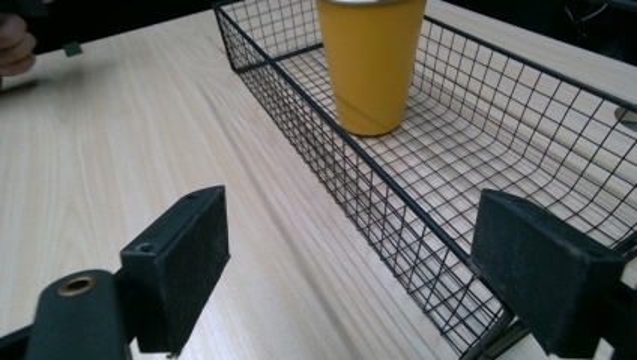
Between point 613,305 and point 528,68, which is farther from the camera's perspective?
point 528,68

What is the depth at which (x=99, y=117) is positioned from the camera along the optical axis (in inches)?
13.57

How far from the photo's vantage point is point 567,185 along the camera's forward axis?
235 mm

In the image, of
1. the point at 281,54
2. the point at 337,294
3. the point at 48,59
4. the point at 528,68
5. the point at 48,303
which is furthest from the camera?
the point at 48,59

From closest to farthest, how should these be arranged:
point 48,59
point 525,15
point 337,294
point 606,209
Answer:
point 337,294
point 606,209
point 48,59
point 525,15

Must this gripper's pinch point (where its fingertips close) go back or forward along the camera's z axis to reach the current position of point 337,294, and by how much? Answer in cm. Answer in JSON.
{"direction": "forward", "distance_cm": 8.1}

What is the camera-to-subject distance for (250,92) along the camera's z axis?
35.6cm

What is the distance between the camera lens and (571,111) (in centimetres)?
28.9

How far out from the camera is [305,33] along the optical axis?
44.3cm

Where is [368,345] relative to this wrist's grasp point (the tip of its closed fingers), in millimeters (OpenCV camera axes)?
(18, 80, 61)

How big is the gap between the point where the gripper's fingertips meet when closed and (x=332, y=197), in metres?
0.133

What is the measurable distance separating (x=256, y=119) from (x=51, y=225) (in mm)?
187

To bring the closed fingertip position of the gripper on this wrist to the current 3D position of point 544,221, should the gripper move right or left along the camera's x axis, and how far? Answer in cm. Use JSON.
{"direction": "right", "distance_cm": 4.1}

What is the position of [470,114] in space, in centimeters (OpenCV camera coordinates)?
(14.2, -6.1, 29.9)

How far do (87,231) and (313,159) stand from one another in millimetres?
180

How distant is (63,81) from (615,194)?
0.574m

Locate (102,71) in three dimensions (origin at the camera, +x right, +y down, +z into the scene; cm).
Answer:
(-27.8, -14.3, 42.0)

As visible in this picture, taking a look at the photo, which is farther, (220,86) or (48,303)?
(220,86)

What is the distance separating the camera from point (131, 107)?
35.4 centimetres

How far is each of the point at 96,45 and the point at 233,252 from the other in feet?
1.480

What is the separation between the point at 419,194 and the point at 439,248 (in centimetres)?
4.4

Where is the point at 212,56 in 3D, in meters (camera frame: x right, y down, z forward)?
(-0.136, -0.163, 0.424)

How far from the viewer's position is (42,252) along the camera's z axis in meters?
0.231

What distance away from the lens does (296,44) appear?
42.5cm

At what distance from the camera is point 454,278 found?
19.2 cm

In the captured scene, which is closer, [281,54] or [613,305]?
[613,305]

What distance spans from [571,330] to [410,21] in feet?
0.668
